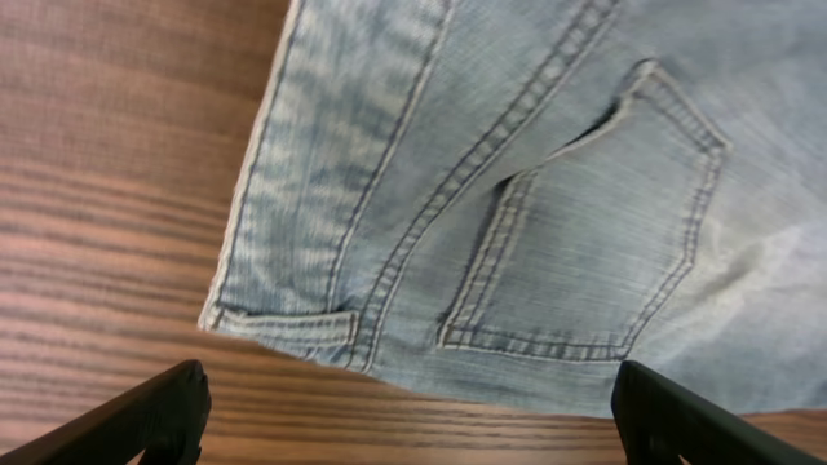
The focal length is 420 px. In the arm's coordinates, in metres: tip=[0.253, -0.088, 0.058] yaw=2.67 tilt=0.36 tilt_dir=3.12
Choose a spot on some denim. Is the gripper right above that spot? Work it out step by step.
Denim: at (530, 213)
Going straight down, the gripper lands at: (358, 282)
Gap right in the image ≈ 0.071 m
Gap up in the image ≈ 0.018 m
Image right, in the arm's axes = (cos(yaw), sin(yaw)) = (cos(2.67), sin(2.67)) = (-0.891, 0.454)
Image up, in the arm's axes = (-sin(yaw), cos(yaw)) = (-0.454, -0.891)
Move = gap right · image right + gap up · image up = 0.071 · (-0.891, 0.454) + 0.018 · (-0.454, -0.891) = (-0.071, 0.016) m
Target = tip + move = (0.253, -0.088) + (-0.071, 0.016) = (0.182, -0.072) m
Length of the move = √((-0.071)² + 0.016²) = 0.073 m
Lined up (within 0.02 m)? 0.073 ≥ 0.02, so no
